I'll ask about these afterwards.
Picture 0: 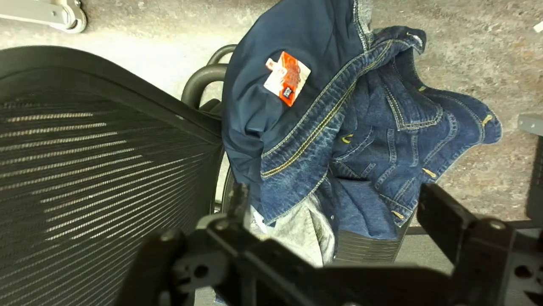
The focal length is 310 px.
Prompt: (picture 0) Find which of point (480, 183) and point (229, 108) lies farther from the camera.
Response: point (480, 183)

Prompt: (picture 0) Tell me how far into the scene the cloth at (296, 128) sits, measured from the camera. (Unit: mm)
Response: ~341 mm

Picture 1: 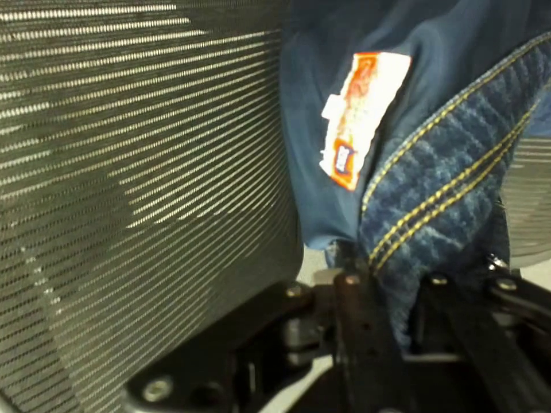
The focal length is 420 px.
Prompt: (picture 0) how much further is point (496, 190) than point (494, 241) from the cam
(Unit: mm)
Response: ~959 mm

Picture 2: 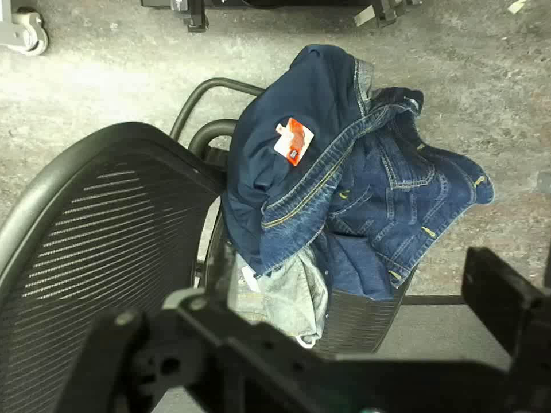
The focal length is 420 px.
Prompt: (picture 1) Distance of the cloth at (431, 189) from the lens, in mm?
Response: ~122 mm

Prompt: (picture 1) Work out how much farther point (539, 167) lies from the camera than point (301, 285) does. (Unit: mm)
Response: ~519 mm

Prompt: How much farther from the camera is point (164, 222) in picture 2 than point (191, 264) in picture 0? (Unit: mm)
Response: 422 mm

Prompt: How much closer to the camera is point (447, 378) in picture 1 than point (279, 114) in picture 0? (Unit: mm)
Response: 239 mm

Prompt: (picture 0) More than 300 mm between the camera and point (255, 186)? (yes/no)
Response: yes

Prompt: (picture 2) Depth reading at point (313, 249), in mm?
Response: ~771 mm

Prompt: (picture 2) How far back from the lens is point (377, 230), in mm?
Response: ~800 mm

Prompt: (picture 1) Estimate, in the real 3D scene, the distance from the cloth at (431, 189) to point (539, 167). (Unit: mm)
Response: ~636 mm

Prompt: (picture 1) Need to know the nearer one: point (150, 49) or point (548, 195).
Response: point (150, 49)

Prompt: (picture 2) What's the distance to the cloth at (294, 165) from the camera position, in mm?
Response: ~512 mm

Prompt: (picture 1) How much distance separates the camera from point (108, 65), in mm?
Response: ~290 mm

